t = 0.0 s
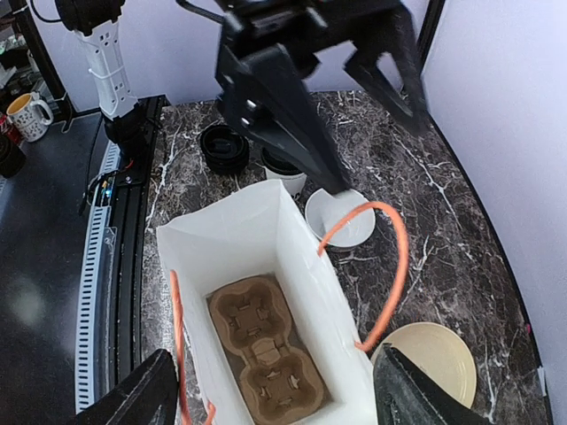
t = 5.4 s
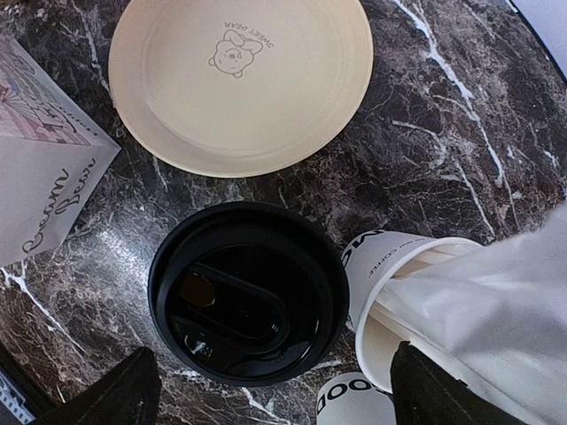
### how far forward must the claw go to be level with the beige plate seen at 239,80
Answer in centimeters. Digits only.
17.5

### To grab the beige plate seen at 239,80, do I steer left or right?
left

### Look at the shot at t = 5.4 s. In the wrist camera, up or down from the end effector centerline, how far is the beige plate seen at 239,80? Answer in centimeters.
up 8.6

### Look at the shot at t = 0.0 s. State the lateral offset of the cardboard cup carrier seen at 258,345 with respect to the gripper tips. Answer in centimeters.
left 2.5

